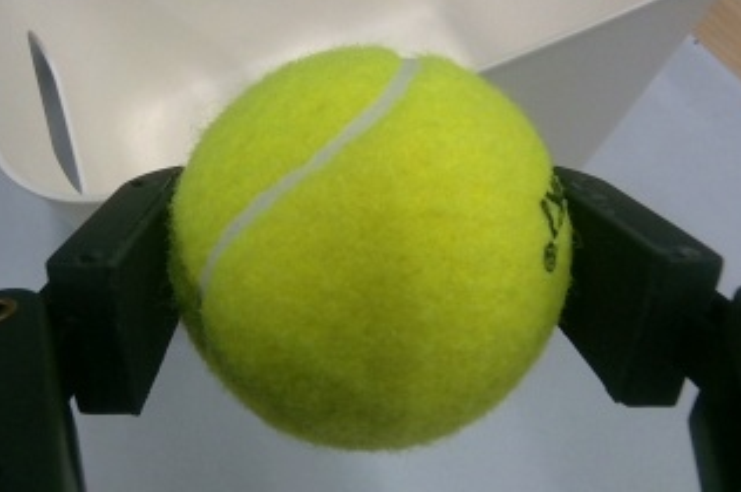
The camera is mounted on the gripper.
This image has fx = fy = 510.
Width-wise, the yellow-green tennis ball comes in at 2.5 inches.
